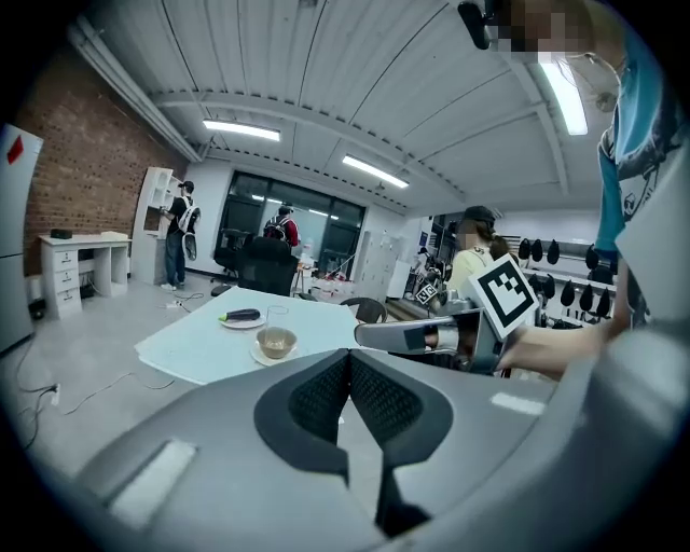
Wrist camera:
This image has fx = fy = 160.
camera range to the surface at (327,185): 3609 mm
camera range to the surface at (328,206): 4132 mm
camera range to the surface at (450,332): 136 mm
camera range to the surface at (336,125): 1729 mm
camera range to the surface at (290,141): 2375 mm
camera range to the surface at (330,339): 595 mm
